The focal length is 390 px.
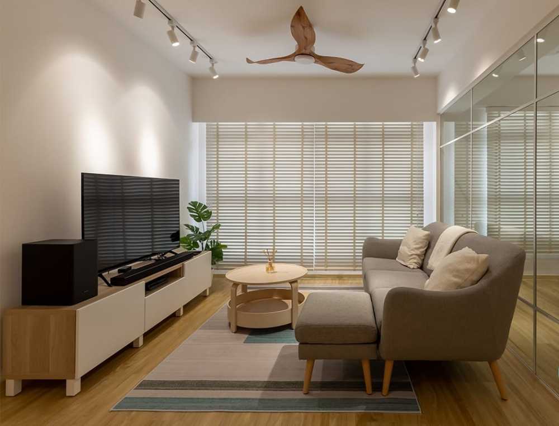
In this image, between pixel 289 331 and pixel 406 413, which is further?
pixel 289 331

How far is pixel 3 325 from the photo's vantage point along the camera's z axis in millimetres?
2291

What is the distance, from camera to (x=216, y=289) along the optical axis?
196 inches

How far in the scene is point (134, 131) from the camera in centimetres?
395

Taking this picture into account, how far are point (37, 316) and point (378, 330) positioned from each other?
2001 mm

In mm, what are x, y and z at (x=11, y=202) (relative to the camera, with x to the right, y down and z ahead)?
(-1653, -62, 2408)

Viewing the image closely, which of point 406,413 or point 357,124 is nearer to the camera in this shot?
point 406,413

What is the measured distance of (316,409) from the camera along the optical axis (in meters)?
2.15

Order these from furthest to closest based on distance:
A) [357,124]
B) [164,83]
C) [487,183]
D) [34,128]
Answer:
[357,124] > [164,83] > [487,183] > [34,128]

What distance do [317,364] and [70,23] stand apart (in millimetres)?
3089

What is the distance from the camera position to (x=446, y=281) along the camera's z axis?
93.6 inches

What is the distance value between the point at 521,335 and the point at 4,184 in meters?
3.54

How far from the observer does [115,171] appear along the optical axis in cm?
359

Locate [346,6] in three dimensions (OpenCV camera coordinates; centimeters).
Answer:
(57, -176, 331)

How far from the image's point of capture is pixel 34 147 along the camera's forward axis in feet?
8.51

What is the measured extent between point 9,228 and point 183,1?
2215 millimetres

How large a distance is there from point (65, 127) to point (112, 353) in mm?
1668

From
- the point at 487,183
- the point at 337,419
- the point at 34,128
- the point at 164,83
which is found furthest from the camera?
the point at 164,83

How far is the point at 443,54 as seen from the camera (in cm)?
448

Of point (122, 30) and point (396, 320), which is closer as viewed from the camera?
point (396, 320)

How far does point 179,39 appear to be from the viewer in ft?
13.3

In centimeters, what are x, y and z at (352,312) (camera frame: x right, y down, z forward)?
(45, 62, 243)

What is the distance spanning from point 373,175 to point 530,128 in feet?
10.2
